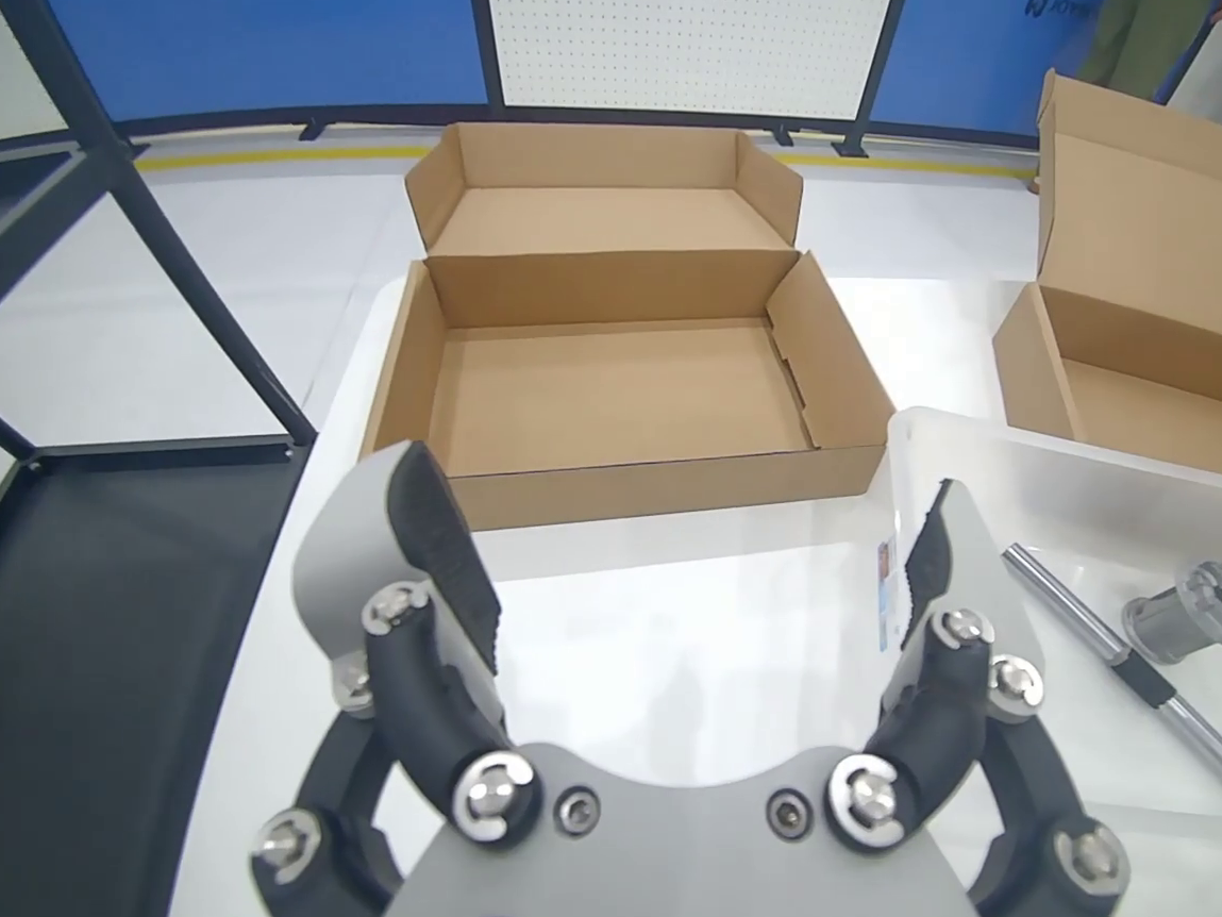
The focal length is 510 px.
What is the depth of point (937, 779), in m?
0.064
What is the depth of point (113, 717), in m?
0.355
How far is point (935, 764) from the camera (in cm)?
6.5
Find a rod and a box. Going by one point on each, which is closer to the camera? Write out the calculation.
Rod: pixel (1133, 668), depth ≈ 29.3 cm
Box: pixel (613, 333), depth ≈ 47.3 cm
Depths: 29.3 < 47.3
Closer to the camera: rod
